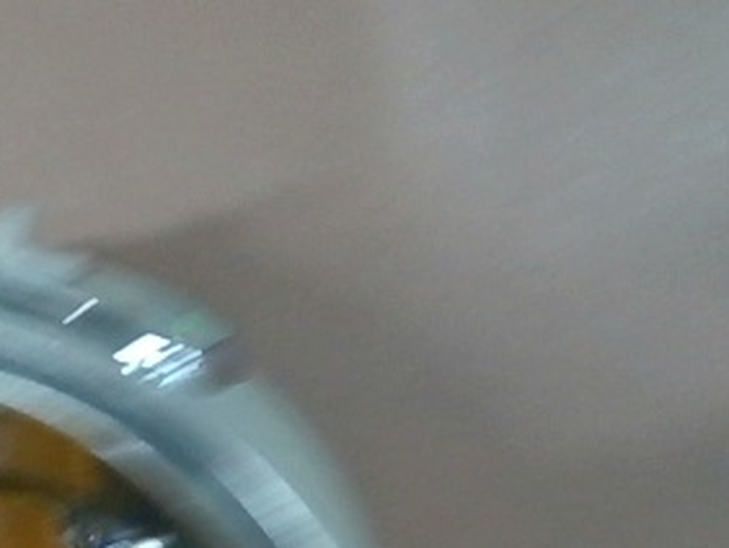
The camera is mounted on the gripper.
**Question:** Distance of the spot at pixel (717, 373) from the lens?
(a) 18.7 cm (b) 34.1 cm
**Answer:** b

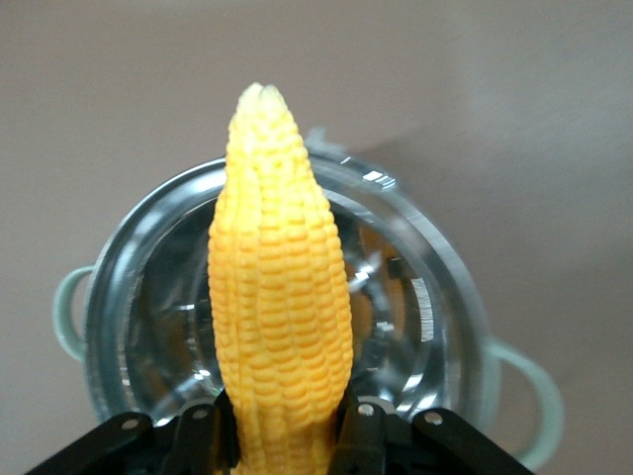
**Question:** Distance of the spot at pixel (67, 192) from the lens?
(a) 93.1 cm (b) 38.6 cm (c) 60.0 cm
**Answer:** b

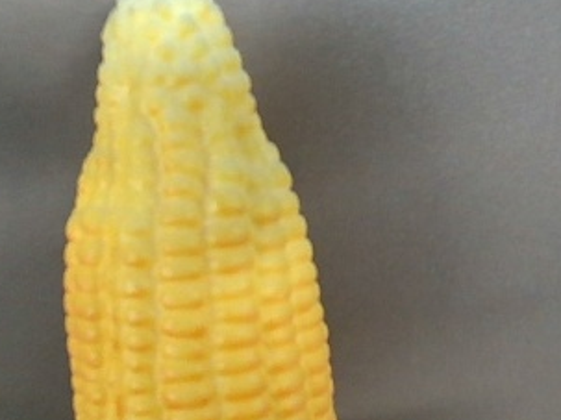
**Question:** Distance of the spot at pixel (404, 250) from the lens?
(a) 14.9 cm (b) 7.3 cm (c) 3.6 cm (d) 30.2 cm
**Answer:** a

